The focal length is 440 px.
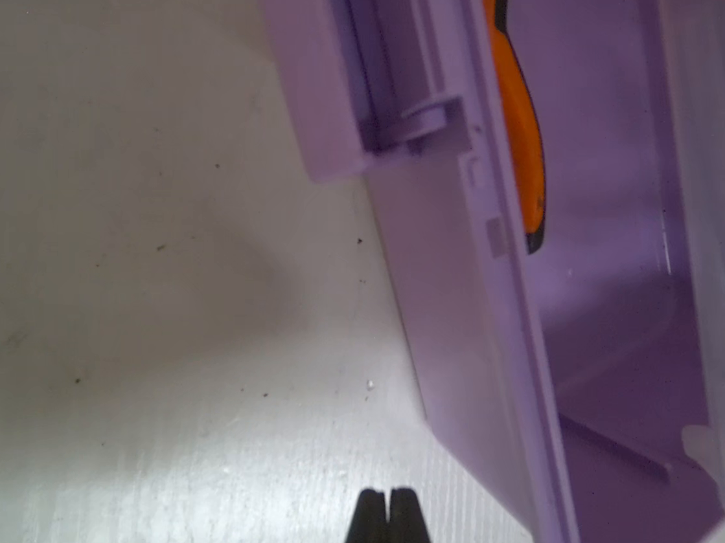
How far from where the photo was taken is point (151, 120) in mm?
119

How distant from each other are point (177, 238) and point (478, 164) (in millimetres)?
88

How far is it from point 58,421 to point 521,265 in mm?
121

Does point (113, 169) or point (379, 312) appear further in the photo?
point (379, 312)

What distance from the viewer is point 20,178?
11.0 cm

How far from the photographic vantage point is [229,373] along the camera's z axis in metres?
0.13

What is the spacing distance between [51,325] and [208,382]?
0.135 feet

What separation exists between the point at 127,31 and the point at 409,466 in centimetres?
15.3

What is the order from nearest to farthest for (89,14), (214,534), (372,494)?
(372,494)
(89,14)
(214,534)

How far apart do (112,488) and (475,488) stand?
0.13 metres

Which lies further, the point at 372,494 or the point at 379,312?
the point at 379,312

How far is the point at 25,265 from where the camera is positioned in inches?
4.41

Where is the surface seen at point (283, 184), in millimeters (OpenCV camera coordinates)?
(-24, -25, 134)

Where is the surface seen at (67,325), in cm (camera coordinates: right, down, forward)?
(-7.6, 1.3, 11.6)

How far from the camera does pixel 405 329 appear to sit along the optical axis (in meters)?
0.15

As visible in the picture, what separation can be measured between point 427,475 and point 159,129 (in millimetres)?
140

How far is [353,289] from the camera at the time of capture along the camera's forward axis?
5.73 inches

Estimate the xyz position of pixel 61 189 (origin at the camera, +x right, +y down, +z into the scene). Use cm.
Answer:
(-7.5, -1.9, 11.3)

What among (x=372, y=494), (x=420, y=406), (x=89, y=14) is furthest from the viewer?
(x=420, y=406)

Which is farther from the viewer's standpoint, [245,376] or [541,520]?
[245,376]

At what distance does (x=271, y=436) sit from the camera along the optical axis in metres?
0.14

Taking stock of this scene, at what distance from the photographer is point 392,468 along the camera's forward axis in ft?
0.51

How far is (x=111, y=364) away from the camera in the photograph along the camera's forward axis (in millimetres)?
121
